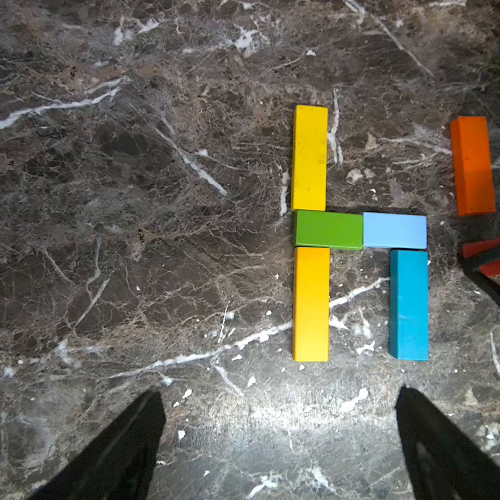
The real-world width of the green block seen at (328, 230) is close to 3 centimetres.
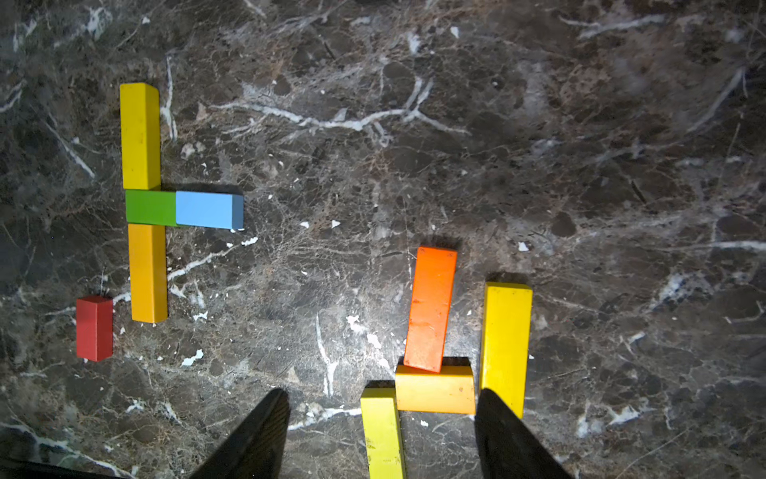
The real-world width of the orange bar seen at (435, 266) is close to 3 centimetres.
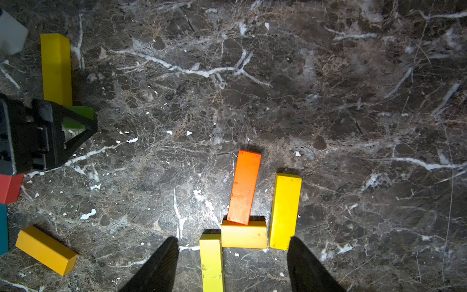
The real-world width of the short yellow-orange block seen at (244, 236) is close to 3 centimetres.
